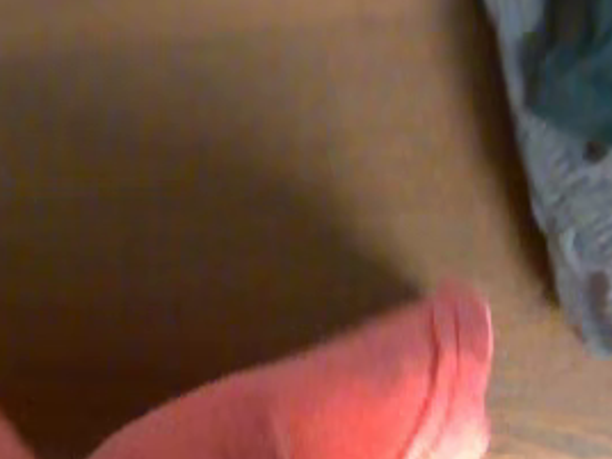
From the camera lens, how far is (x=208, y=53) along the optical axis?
0.503 m

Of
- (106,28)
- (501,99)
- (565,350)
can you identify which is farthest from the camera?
(106,28)

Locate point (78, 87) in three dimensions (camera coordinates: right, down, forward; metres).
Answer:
(-0.159, -0.099, 0.508)

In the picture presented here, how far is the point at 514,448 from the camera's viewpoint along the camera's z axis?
17.26 inches

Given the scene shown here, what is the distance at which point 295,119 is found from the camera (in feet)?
1.604

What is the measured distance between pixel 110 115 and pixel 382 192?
190 mm

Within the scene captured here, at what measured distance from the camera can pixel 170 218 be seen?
0.484 m

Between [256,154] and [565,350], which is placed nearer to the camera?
[565,350]

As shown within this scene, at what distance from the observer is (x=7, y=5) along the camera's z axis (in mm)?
526

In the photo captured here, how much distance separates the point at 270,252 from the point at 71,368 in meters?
0.153

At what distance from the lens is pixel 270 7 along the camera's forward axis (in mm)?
505

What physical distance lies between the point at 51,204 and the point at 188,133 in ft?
0.350

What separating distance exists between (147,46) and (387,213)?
0.651ft

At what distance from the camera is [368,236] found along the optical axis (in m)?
0.470

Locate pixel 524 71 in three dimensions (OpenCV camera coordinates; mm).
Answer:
(109, -80, 413)

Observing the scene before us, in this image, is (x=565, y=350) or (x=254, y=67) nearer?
(x=565, y=350)

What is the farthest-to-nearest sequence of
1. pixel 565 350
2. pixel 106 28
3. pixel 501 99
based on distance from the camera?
pixel 106 28, pixel 501 99, pixel 565 350

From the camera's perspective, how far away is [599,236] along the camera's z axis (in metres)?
0.387

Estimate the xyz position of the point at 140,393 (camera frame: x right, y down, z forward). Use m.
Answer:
(-0.106, 0.106, 0.463)

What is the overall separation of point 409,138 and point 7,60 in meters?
0.286

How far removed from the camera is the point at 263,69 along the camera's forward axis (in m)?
0.497

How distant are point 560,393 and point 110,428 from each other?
27.0 cm
